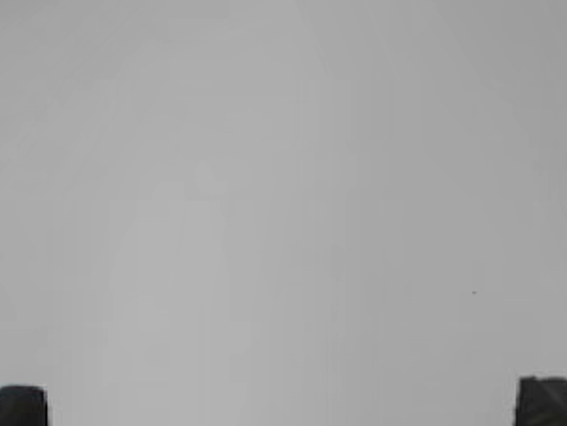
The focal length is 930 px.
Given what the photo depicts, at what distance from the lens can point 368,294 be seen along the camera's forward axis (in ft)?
1.371

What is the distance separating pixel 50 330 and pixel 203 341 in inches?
2.64

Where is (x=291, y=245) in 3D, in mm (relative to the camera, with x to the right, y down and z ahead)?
(4, 15, 435)

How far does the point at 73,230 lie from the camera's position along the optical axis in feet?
1.440

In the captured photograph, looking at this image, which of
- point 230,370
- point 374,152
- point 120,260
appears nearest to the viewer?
point 230,370

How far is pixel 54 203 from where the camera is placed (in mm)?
449

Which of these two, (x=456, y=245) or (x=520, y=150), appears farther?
(x=520, y=150)

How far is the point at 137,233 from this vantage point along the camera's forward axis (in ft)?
1.436

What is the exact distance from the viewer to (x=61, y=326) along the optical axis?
0.406m

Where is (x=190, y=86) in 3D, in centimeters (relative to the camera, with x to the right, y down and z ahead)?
(-4.9, -6.8, 50.0)

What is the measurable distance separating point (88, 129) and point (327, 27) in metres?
0.148

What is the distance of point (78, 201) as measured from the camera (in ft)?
1.475

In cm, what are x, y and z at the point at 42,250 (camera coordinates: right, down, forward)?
(-11.1, 1.8, 43.1)

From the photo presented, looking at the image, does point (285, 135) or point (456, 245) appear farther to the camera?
point (285, 135)

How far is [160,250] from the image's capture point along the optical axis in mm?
432

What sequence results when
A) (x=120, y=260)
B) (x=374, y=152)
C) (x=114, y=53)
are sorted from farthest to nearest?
1. (x=114, y=53)
2. (x=374, y=152)
3. (x=120, y=260)

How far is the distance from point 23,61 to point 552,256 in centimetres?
29.5

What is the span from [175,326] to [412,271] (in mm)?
111

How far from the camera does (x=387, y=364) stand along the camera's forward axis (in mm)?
395

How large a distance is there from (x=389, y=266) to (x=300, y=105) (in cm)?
11.1

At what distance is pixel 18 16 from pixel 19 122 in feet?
0.275

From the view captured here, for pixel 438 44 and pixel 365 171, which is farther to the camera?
pixel 438 44

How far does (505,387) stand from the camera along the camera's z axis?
0.389 m
